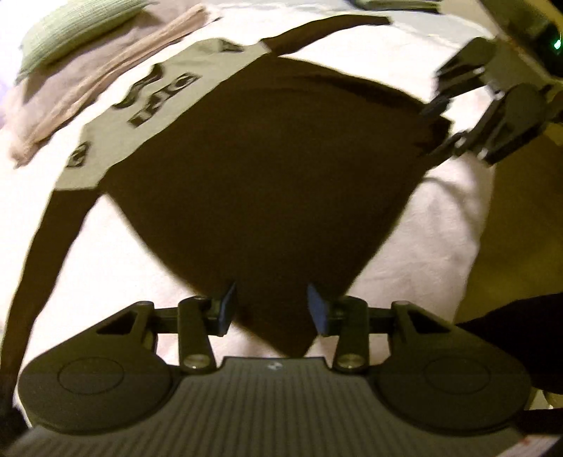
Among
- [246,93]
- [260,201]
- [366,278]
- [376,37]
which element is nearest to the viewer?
[366,278]

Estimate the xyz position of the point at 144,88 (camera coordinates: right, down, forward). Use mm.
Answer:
(-283, -293, 444)

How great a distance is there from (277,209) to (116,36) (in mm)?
715

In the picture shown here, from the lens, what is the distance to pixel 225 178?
28.9cm

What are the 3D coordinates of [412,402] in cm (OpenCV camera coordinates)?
(3.1, 4.0, 4.4)

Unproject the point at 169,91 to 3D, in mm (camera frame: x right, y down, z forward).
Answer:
(-210, -259, 421)

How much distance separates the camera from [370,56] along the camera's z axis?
0.410 m

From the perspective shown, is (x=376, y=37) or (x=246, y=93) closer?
(x=246, y=93)

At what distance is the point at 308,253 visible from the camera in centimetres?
23.4

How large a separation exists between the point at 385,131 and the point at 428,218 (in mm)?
124

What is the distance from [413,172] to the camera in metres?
0.263

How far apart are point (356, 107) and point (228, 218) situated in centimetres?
22.8

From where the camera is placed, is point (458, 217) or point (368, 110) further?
point (368, 110)

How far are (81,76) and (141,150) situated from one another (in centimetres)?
42.0

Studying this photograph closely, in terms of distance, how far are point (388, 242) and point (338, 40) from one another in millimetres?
476

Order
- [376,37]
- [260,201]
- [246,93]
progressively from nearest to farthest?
[260,201]
[246,93]
[376,37]

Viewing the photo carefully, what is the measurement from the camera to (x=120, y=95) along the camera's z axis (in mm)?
475

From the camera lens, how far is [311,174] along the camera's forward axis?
27.6 cm

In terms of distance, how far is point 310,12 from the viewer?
587 mm

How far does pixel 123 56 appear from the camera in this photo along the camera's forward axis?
0.501 metres

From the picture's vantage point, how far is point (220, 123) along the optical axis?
34.1cm

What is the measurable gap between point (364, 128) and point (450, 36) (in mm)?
606

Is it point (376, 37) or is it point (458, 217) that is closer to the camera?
point (458, 217)
